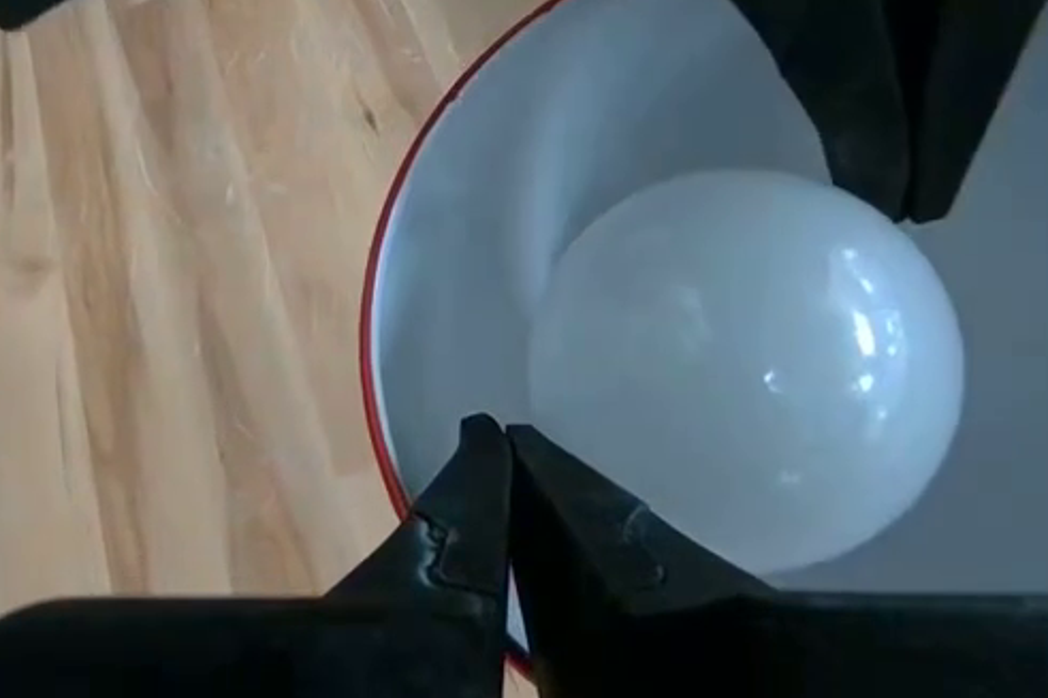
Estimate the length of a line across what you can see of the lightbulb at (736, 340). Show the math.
True span ~ 8.5 cm
Opposite edges: (584, 232), (930, 479)
Span in pixels = sqrt((930 - 584)**2 + (479 - 232)**2) = 425 px
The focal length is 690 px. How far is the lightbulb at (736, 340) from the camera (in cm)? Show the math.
Distance from the camera = focal length * true span / span in pixels = 690 * 8.5 / 425 = 13.8 cm
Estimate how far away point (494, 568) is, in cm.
6.3
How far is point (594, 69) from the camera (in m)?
0.138
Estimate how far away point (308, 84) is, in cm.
34.7
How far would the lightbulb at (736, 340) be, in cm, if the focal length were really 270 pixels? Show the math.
Distance from the camera = focal length * true span / span in pixels = 270 * 8.5 / 425 = 5.4 cm
